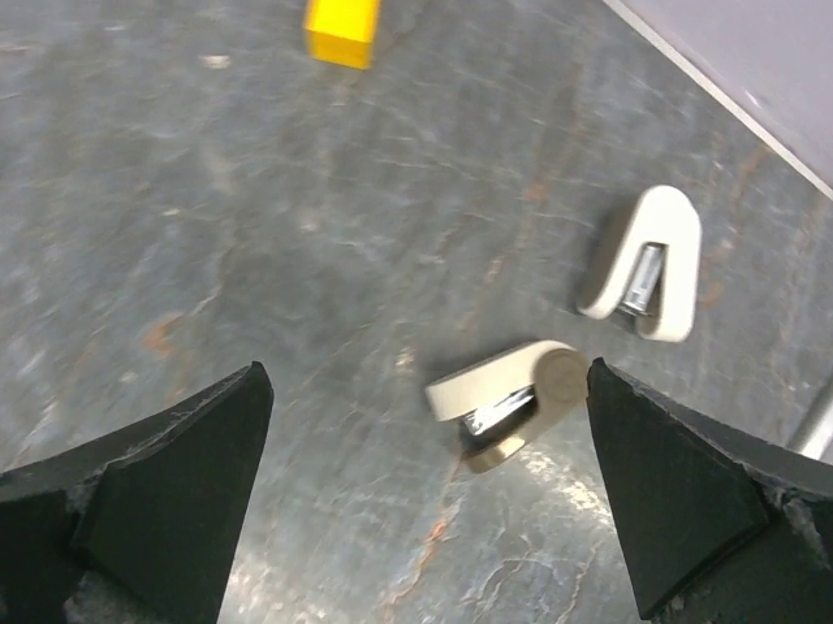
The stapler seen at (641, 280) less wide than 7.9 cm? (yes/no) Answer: Yes.
